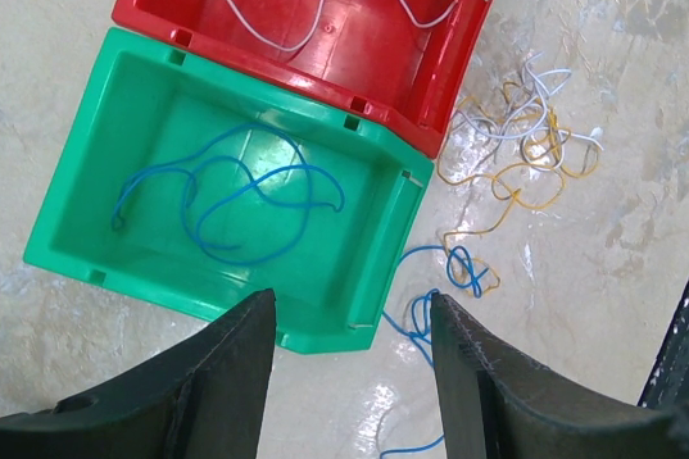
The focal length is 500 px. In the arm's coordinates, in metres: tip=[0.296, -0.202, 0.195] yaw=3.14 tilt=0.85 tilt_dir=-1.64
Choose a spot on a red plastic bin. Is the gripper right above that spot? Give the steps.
Red plastic bin: pixel (386, 69)
Going straight down, the gripper lands at: (342, 260)
Error right in the picture: about 0.028 m
Error up in the picture: about 0.124 m
Picture right, in the arm's axes = (cos(yaw), sin(yaw)) = (cos(3.14), sin(3.14)) = (-1.000, 0.002)
Picture up, in the arm's axes = (-sin(yaw), cos(yaw)) = (-0.002, -1.000)
Move = error right * picture right + error up * picture up = 0.028 * (-1.000, 0.002) + 0.124 * (-0.002, -1.000) = (-0.028, -0.124) m
Goal = tip + move = (0.296, -0.202) + (-0.028, -0.124) = (0.268, -0.326) m
Distance to move = sqrt((-0.028)^2 + (-0.124)^2) = 0.127 m
Lined up (within 0.02 m)? 0.127 >= 0.02, so no
